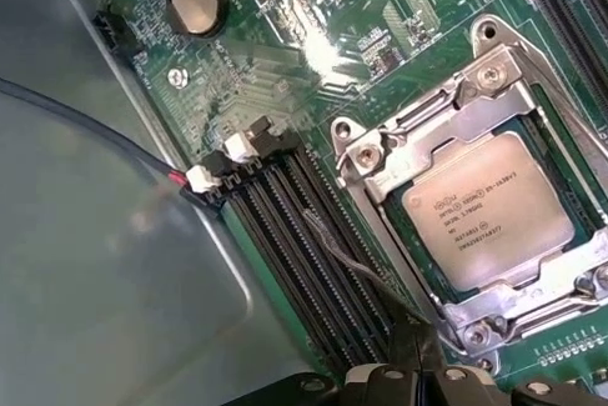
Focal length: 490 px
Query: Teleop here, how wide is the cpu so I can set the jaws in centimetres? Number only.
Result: 4.3
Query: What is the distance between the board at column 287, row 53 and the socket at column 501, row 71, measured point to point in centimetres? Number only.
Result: 7.4
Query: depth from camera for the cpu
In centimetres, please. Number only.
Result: 15.0
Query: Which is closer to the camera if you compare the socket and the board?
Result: socket
